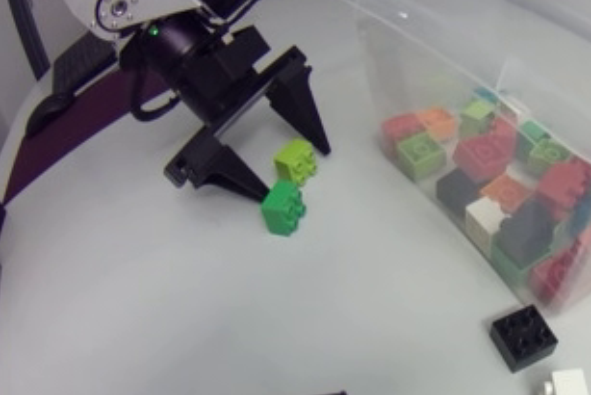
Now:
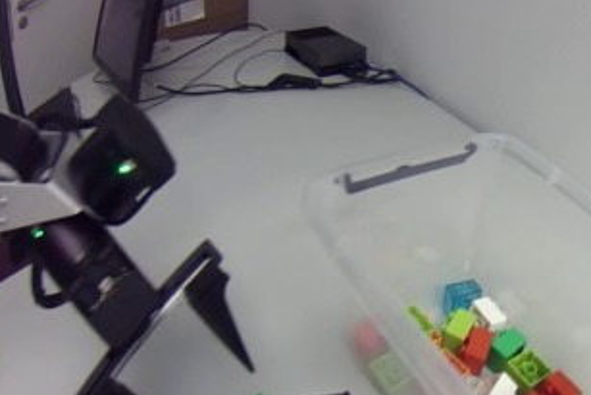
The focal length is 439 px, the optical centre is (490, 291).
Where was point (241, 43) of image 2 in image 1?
out of view
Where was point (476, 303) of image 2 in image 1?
[500, 97]
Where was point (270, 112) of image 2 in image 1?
[300, 3]
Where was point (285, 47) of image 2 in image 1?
out of view
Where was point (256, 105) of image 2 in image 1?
[286, 0]
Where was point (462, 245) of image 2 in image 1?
[486, 48]
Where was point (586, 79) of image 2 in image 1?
out of view
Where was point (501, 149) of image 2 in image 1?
out of view
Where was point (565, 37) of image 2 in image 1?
out of view
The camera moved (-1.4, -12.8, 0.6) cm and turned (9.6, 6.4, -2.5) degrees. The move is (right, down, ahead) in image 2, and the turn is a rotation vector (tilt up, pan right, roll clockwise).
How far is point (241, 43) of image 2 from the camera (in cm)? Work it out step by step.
Match in image 1: out of view, so can't triangulate
Estimated depth ~ 93.2 cm
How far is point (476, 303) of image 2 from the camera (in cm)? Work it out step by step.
Match in image 1: (500, 97)
Lens distortion: too large to triangulate
Estimated depth ~ 41.4 cm
